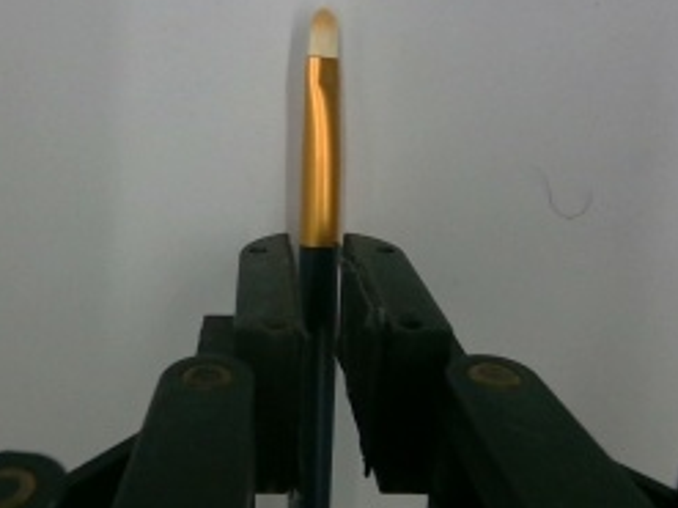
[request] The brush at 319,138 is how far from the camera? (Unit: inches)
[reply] About 4.4 in.
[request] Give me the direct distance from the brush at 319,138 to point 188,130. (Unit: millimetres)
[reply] About 26 mm.
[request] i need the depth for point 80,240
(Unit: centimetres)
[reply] About 11.3 cm.
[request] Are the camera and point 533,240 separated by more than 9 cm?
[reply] Yes.
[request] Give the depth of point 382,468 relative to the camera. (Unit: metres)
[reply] About 0.072 m.
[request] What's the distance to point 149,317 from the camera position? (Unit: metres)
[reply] About 0.118 m.
